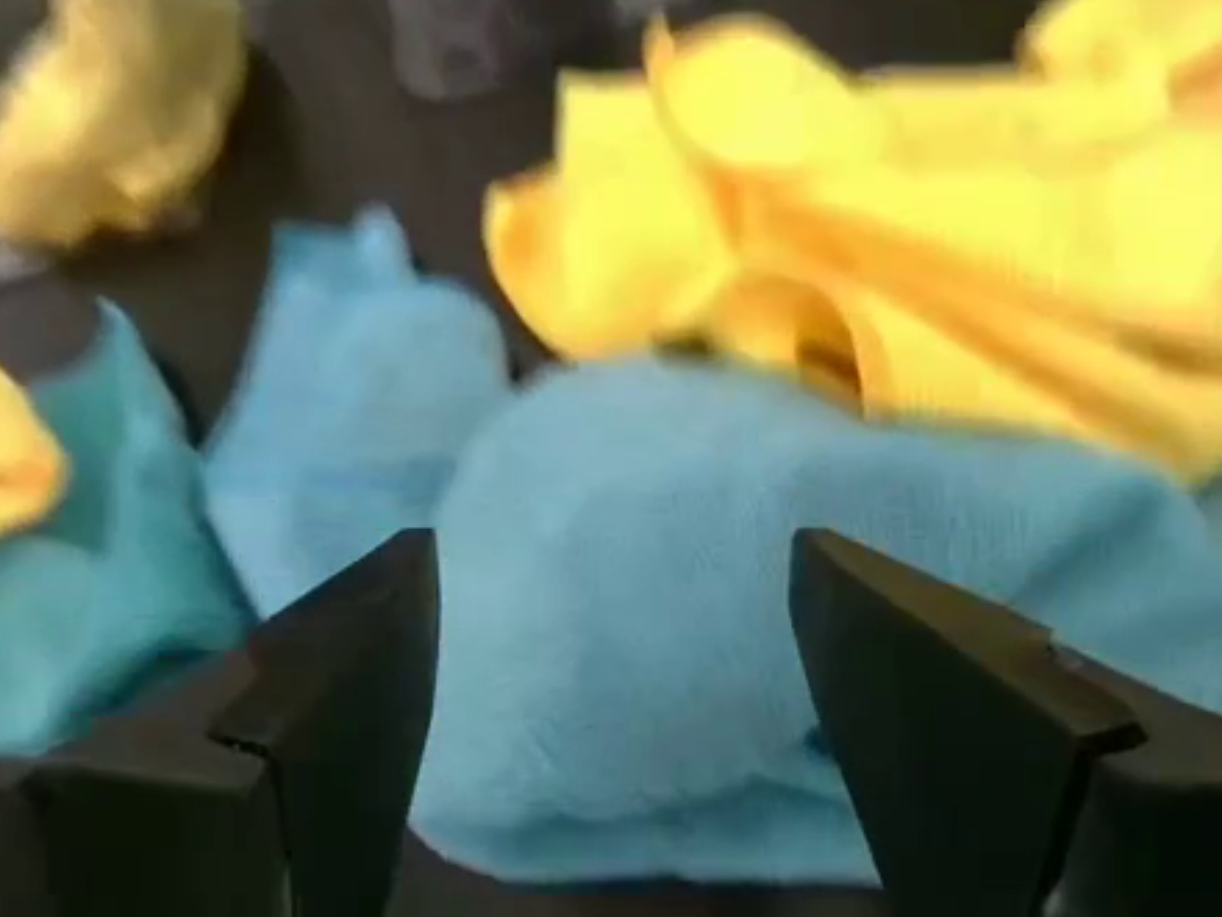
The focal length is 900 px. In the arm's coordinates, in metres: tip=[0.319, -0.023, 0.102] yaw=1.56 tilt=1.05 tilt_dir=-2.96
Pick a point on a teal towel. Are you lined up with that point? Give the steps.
Teal towel: pixel (620, 584)
Spot straight below the gripper: (697, 714)
Gap right in the picture ≈ -0.009 m
Gap up in the picture ≈ 0.019 m
Picture right, in the arm's axes = (cos(yaw), sin(yaw)) = (cos(1.56), sin(1.56)) = (0.011, 1.000)
Picture up, in the arm's axes = (-sin(yaw), cos(yaw)) = (-1.000, 0.011)
Move = gap right * picture right + gap up * picture up = -0.009 * (0.011, 1.000) + 0.019 * (-1.000, 0.011) = (-0.019, -0.009) m
New position = tip + move = (0.319, -0.023) + (-0.019, -0.009) = (0.300, -0.032) m
Length of the move = sqrt((-0.019)^2 + (-0.009)^2) = 0.021 m
Lined up (within 0.02 m)? 0.021 >= 0.02, so no
